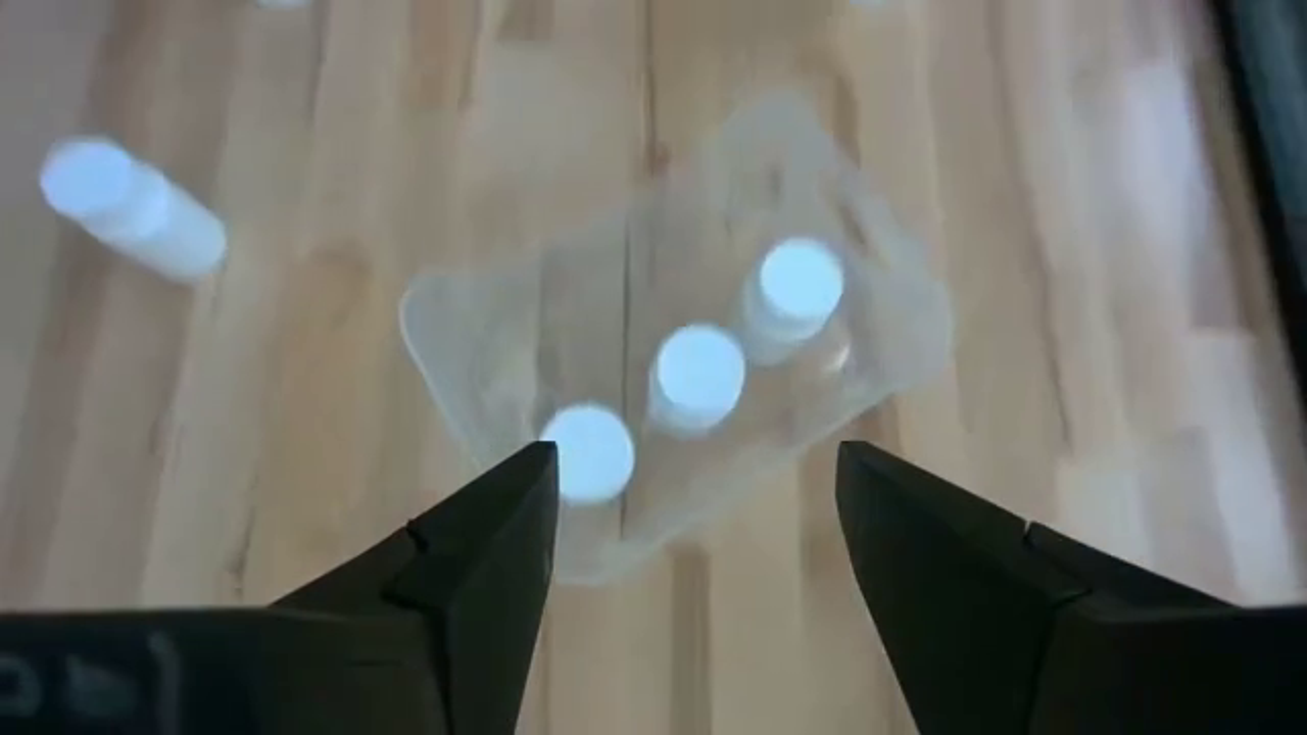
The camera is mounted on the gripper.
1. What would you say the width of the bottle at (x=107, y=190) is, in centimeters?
Around 4.0 centimeters across.
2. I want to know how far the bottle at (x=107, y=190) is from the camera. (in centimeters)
It's 28.1 centimeters away.
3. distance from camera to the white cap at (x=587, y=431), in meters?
Somewhere near 0.258 meters.
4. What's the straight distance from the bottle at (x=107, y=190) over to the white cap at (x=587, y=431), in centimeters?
23.1 centimeters
